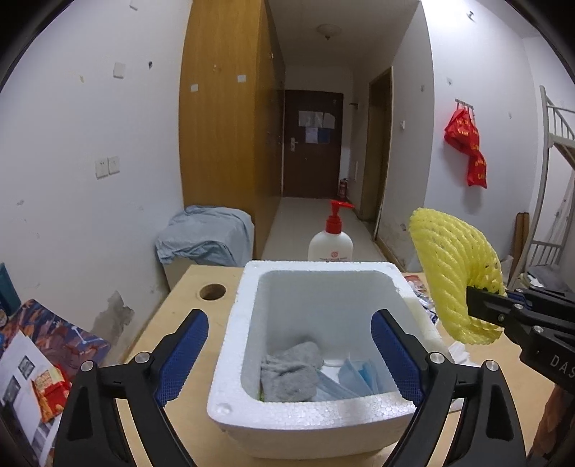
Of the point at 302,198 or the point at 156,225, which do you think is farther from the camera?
the point at 302,198

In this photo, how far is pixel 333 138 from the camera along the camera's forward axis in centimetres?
350.3

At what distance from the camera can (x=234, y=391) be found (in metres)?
0.111

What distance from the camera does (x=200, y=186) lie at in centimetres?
152.9

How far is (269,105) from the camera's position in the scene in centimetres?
184.1

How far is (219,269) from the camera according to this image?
1.724ft

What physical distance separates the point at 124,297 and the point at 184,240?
1.626 ft

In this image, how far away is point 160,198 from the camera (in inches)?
49.28

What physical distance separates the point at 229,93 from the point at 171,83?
0.449 meters

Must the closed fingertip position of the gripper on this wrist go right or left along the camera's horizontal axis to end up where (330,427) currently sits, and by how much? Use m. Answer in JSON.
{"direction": "right", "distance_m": 0.023}

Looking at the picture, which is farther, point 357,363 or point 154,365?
point 357,363

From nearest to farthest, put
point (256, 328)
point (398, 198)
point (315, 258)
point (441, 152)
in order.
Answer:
point (256, 328)
point (315, 258)
point (441, 152)
point (398, 198)

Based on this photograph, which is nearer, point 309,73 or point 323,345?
point 323,345

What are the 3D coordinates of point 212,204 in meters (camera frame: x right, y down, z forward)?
(-0.579, -0.349, 1.596)

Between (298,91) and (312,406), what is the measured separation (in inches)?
164.63

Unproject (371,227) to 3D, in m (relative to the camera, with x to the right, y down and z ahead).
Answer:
(1.075, -0.291, 2.726)

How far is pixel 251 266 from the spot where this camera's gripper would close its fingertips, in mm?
116

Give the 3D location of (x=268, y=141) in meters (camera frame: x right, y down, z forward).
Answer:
(-0.200, -1.095, 2.028)

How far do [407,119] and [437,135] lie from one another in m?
0.464

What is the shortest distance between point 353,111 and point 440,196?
267.5cm

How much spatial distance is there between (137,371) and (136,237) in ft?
4.203

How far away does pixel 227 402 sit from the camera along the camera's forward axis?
104 millimetres

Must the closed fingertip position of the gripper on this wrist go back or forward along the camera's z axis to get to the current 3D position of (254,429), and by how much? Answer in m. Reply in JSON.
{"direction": "back", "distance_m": 0.039}

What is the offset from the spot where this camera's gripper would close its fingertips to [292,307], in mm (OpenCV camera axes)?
(4, 31, 120)

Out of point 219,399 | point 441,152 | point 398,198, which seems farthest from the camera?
point 398,198

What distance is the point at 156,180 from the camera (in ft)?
3.856

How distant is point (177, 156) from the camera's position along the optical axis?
1.390 m
